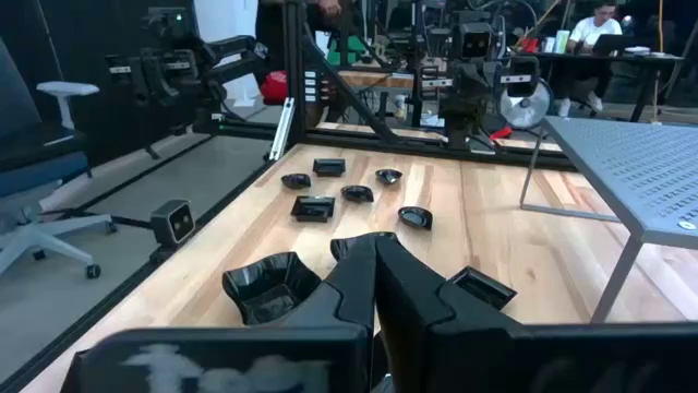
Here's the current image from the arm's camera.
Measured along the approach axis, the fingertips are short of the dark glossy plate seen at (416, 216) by 39.2 centimetres.
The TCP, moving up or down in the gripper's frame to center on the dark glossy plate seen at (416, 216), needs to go 16.0 centimetres down.
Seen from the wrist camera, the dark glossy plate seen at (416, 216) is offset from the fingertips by 9.2 centimetres to the right.
